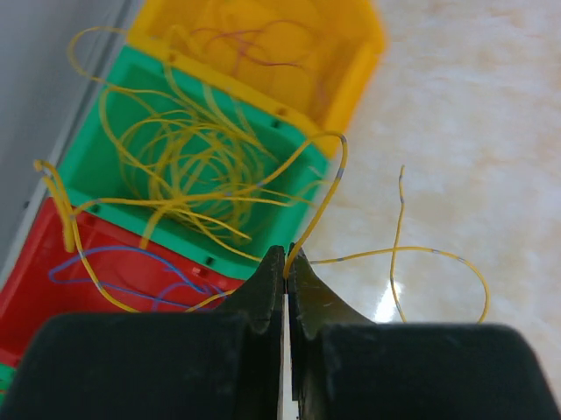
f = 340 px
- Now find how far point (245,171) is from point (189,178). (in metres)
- Around 0.053 m
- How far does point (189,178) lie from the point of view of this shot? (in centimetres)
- Around 31.9 cm
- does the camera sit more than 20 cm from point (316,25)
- Yes
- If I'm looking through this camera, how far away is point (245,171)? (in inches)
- Around 12.5 in
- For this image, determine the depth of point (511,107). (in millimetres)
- Around 351 mm
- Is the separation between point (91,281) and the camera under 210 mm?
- No
